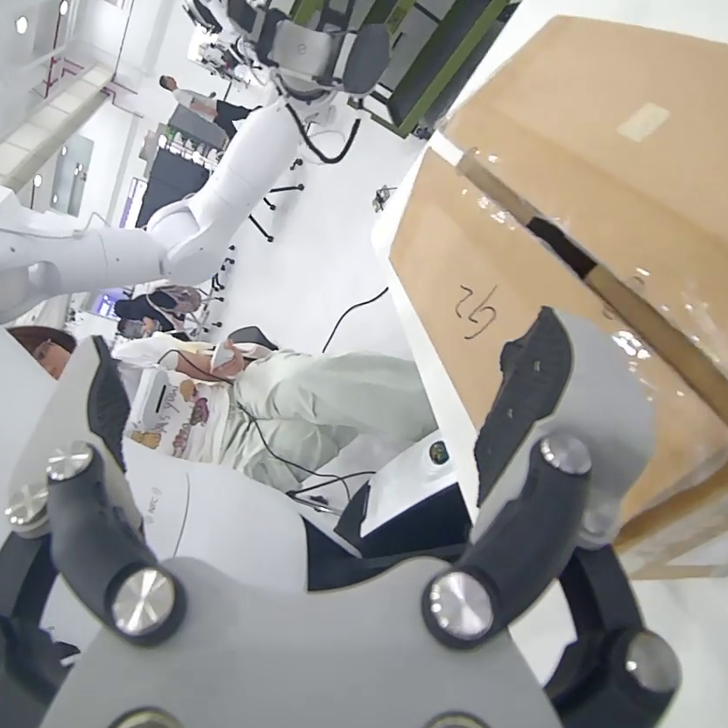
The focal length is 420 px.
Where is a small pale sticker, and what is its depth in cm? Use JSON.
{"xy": [646, 121], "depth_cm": 20.2}
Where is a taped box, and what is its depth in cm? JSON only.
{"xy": [702, 198], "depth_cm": 16.6}
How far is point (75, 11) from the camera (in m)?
5.546
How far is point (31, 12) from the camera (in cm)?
511.2
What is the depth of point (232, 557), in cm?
46.1
